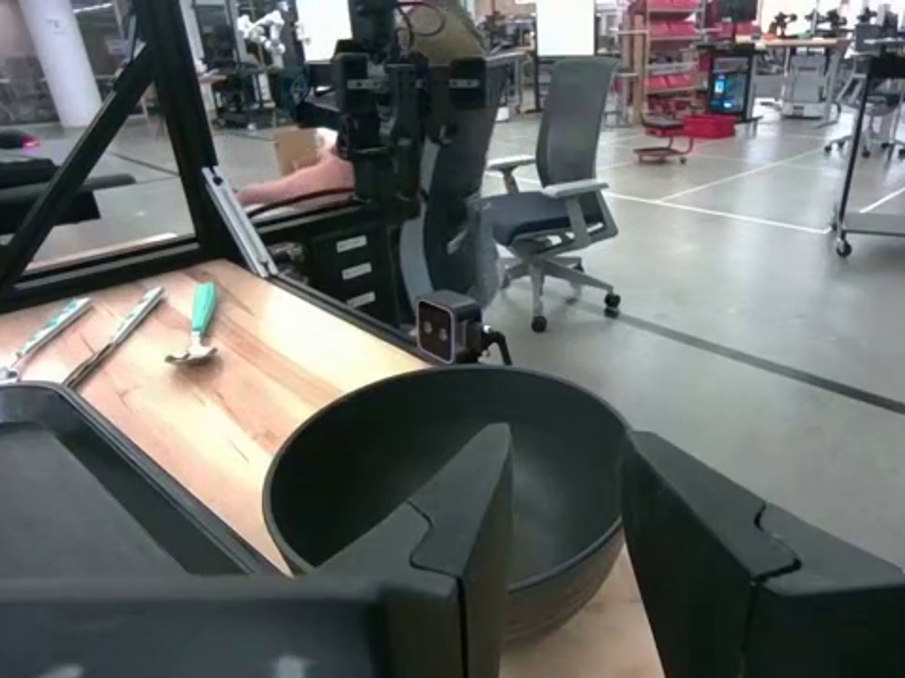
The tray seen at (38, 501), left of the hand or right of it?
left
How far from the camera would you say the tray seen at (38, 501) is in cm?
around 33.7 cm
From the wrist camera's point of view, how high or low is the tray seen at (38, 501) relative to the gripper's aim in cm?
down by 14.3 cm
